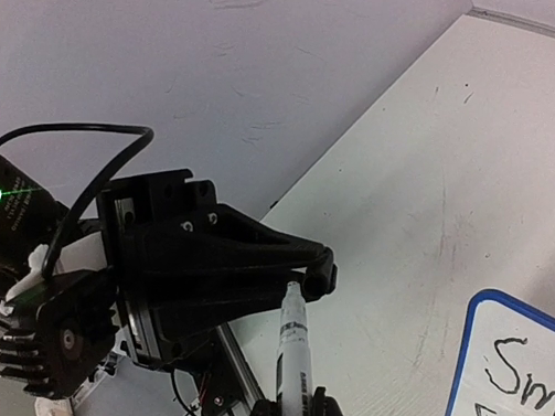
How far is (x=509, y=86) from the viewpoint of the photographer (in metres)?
0.478

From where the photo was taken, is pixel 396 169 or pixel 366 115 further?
pixel 366 115

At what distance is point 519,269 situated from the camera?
354 mm

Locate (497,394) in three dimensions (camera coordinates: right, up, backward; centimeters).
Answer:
(15.3, -13.0, -21.3)

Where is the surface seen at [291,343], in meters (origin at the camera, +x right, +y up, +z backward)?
(0.004, -0.039, -0.106)

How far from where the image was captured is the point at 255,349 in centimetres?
52.6

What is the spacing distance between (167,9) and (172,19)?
1.6cm

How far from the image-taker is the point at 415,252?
0.451 meters

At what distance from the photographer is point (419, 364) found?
374 mm

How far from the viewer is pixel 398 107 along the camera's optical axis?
600 mm

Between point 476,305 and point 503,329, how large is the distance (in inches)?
0.94

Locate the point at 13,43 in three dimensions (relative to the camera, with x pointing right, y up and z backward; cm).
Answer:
(-34.3, 21.6, -38.2)

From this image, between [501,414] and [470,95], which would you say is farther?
[470,95]

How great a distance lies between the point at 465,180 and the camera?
0.455 metres

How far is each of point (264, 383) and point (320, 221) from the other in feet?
0.834

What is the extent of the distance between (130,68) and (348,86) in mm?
356

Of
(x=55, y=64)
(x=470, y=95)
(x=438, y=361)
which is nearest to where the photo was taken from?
(x=438, y=361)

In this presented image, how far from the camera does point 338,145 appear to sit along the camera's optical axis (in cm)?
64.2

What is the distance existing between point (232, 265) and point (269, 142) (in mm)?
479

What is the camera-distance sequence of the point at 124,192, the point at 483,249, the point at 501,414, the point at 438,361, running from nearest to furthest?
1. the point at 124,192
2. the point at 501,414
3. the point at 438,361
4. the point at 483,249

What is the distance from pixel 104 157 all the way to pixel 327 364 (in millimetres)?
422

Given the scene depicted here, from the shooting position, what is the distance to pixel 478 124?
0.483 m
